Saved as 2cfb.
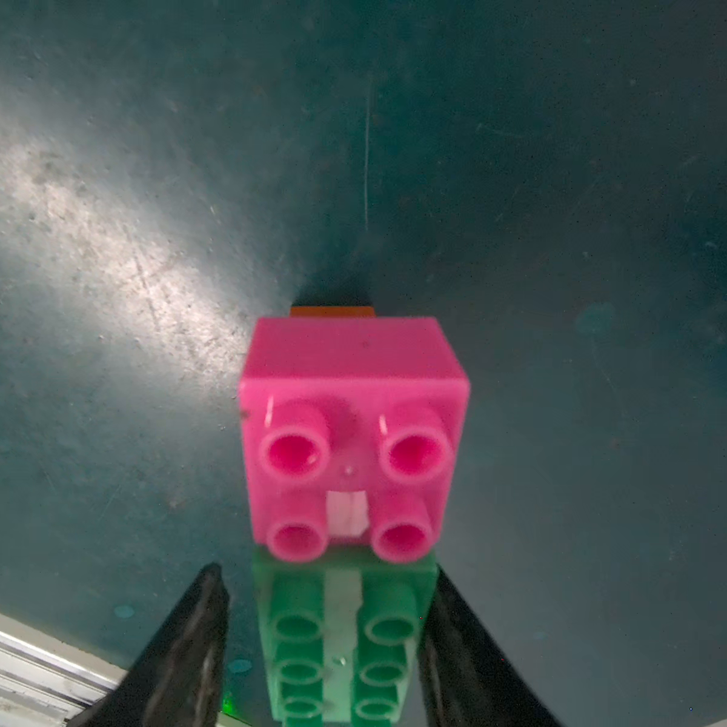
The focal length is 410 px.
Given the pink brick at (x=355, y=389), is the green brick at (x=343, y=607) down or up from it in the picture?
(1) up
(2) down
(2)

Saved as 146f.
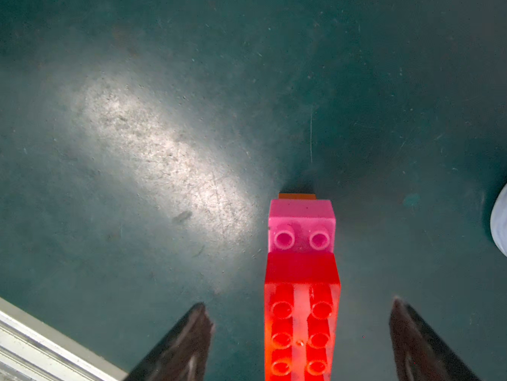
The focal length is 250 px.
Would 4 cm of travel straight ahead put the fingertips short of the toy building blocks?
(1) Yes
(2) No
(2)

